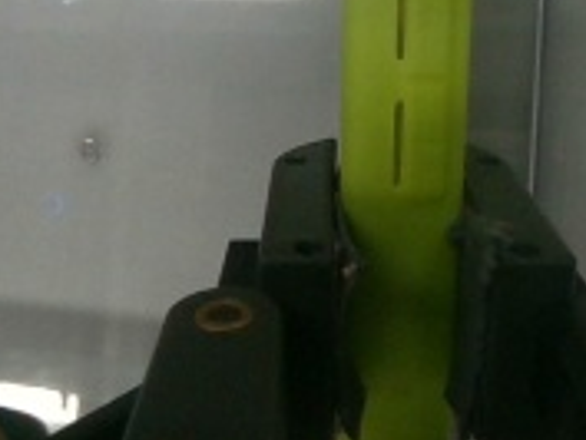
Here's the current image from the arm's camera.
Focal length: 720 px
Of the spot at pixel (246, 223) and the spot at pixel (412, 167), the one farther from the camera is the spot at pixel (246, 223).
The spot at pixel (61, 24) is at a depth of 19.2 cm.
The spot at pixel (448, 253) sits 8.7 cm from the camera.
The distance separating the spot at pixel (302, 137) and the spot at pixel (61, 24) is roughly 7.4 cm.
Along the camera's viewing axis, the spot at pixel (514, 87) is 16.5 cm out.
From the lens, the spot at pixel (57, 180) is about 19.5 cm away.
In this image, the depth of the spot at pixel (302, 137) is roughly 17.8 cm.
